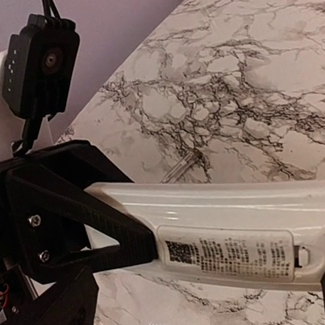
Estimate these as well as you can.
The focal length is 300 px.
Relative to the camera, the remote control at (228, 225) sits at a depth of 107 mm.
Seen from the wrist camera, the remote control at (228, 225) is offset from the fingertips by 7 mm to the right.
